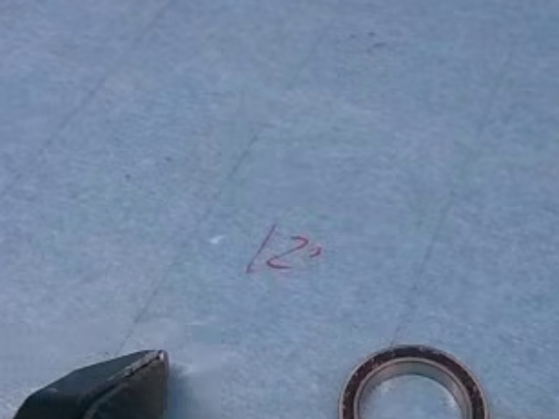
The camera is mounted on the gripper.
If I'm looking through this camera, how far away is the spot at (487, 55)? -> 155 mm
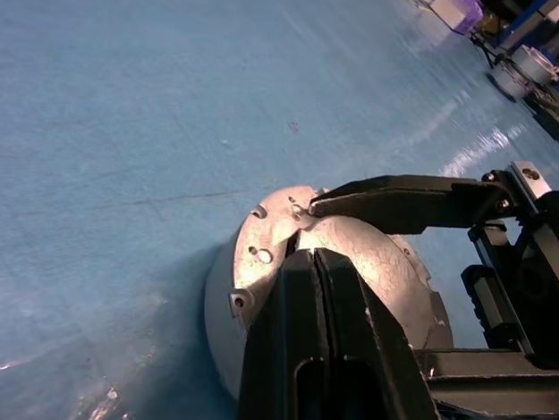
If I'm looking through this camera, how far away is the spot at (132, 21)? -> 238 mm
